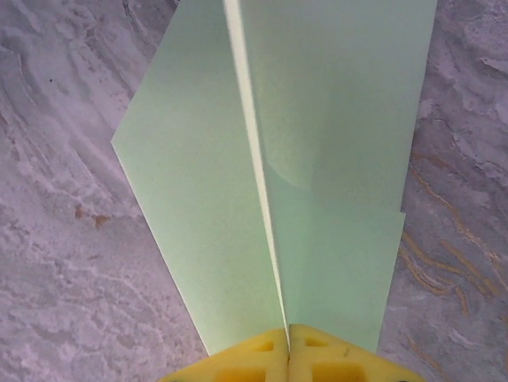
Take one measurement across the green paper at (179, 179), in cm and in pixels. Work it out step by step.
Real size ~ 3.9 cm
Endpoints: (133, 189), (252, 166)
Size in pixels = sqrt((252 - 133)**2 + (189 - 166)**2) = 121 px
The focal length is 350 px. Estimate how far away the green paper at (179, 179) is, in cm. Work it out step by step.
Distance = focal length * real size / size in pixels = 350 * 3.9 / 121 = 11.3 cm
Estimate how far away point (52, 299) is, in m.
0.10
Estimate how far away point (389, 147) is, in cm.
11.6
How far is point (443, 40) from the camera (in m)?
0.13
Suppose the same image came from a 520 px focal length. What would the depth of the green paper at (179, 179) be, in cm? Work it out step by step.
Distance = focal length * real size / size in pixels = 520 * 3.9 / 121 = 16.8 cm
